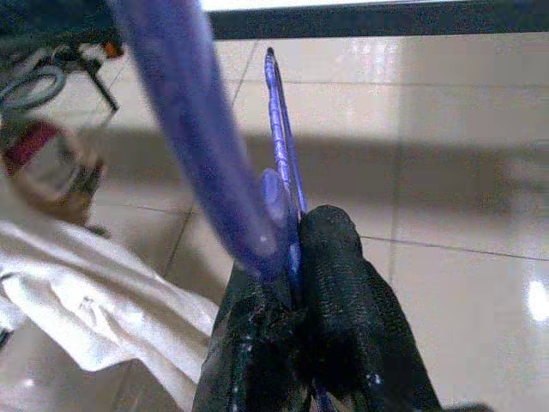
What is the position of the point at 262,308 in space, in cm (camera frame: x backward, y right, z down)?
(-6.1, -0.2, 1.9)

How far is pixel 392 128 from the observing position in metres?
0.961

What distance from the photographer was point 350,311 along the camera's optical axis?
0.059 metres

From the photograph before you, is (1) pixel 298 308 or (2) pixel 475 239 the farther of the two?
(2) pixel 475 239

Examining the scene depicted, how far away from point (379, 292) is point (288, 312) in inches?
0.68

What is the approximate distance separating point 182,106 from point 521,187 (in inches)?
40.20

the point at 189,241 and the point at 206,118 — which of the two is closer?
the point at 206,118

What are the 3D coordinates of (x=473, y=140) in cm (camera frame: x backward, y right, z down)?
(-92.9, 53.4, -16.6)

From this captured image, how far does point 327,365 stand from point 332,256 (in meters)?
0.020

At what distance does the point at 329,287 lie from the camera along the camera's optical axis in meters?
0.064

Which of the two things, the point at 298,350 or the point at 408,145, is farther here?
the point at 408,145

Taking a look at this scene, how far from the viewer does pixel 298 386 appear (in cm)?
6.1

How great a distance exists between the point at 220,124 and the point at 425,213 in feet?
2.828

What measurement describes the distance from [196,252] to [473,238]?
0.676m

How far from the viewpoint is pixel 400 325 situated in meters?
0.060

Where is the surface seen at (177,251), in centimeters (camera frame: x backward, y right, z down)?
(-89.7, -25.2, 12.9)

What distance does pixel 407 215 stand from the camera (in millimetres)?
842

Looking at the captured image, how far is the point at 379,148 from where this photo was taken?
0.927 metres

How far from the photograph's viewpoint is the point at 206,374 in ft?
0.191

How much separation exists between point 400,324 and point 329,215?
0.103 ft

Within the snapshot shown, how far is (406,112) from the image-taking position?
0.990m
